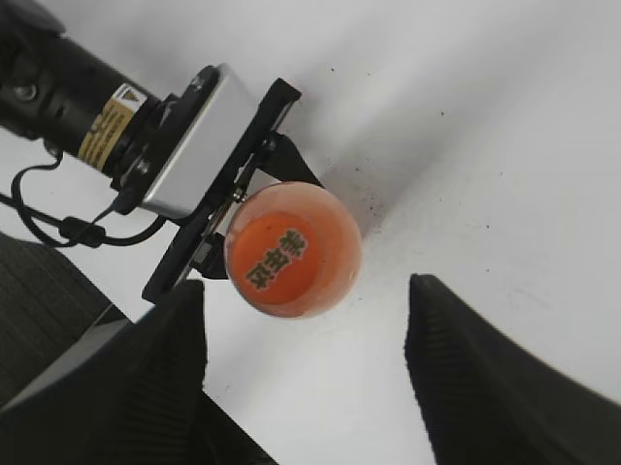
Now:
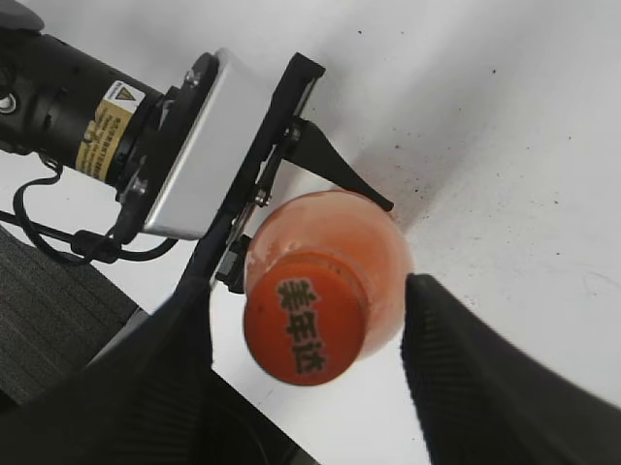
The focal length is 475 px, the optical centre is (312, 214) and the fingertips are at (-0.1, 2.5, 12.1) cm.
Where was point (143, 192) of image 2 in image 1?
[145, 171]
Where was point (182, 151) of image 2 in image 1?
[182, 141]
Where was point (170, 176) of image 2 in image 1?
[170, 160]
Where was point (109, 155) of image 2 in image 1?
[109, 146]
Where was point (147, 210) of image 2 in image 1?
[146, 187]
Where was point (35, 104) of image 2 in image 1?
[52, 95]
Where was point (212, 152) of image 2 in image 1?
[206, 144]
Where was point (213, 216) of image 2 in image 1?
[197, 203]
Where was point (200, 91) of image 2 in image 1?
[201, 95]
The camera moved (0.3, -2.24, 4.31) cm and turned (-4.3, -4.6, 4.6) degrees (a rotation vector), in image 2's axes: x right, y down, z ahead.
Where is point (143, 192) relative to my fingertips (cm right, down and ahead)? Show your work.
Same point in image 1: (145, 171)
Lens distortion: small
With the camera's turn undone = (145, 171) rotated by (4.3, 4.6, -4.6) degrees = (181, 148)
Parallax in y = 148 − 192 = -44 px
Pixels from centre = 148 − 214 = -66 px
Depth = (focal length × move down − pixels from centre × move ahead) / parallax = (475 × (-2.24) − (-66) × 4.31) / (-44) = (-1064 − (-284.46)) / (-44) = -779.54 / (-44) = 17.7 cm
Right of the camera = (x − centre x) × depth / focal length = (143 − 312) × 17.7 / 475 = -6.3 cm
Down from the camera = (y − centre y) × depth / focal length = (192 − 214) × 17.7 / 475 = -0.8 cm
Offset = (right, down, depth) − fingertips = (-6.3, -0.8, 17.7) − (-0.1, 2.5, 12.1) = (-6.2, -3.3, 5.6) cm
Between the fingers? no
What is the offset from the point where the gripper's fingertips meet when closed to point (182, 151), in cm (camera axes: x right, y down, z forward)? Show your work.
Same point in image 1: (182, 141)
Lens distortion: small
With the camera's turn undone = (182, 141) rotated by (4.3, 4.6, -4.6) degrees = (214, 115)
Parallax in y = 115 − 151 = -36 px
Pixels from centre = 115 − 214 = -99 px
Depth = (focal length × move down − pixels from centre × move ahead) / parallax = (475 × (-2.24) − (-99) × 4.31) / (-36) = (-1064 − (-426.69)) / (-36) = -637.31 / (-36) = 17.7 cm
Right of the camera = (x − centre x) × depth / focal length = (182 − 312) × 17.7 / 475 = -4.8 cm
Down from the camera = (y − centre y) × depth / focal length = (151 − 214) × 17.7 / 475 = -2.3 cm
Offset = (right, down, depth) − fingertips = (-4.8, -2.3, 17.7) − (-0.1, 2.5, 12.1) = (-4.7, -4.8, 5.6) cm
Between the fingers? no
